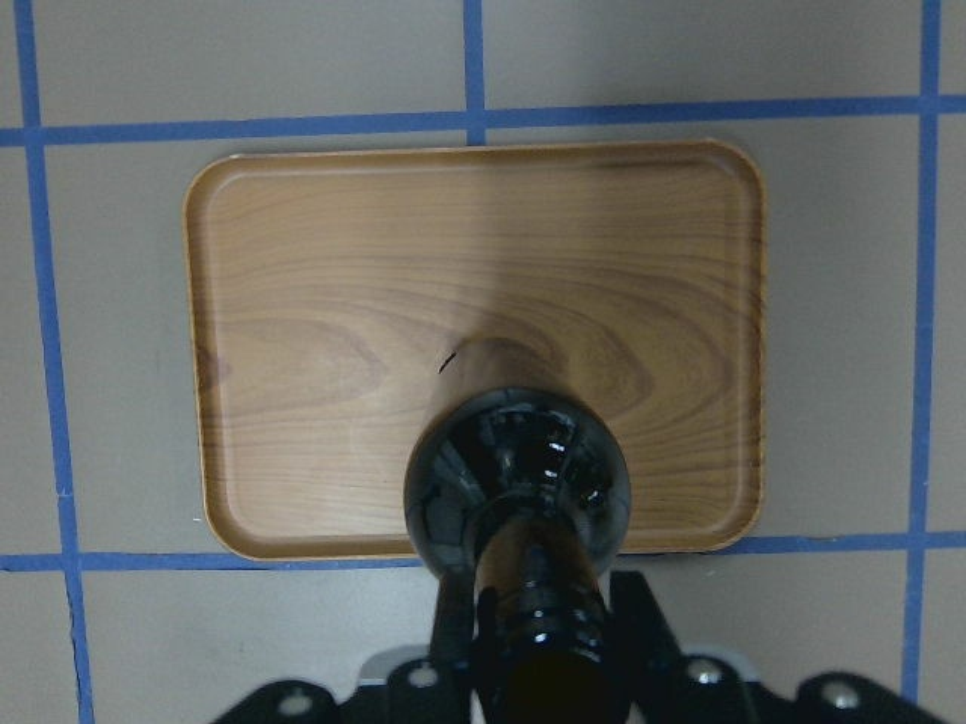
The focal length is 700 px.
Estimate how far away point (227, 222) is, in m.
0.38
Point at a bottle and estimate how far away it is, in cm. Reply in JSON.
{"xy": [513, 483], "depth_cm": 19.6}
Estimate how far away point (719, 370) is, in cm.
38.6
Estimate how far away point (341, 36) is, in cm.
36.9
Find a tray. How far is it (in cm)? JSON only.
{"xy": [453, 287], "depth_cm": 38.2}
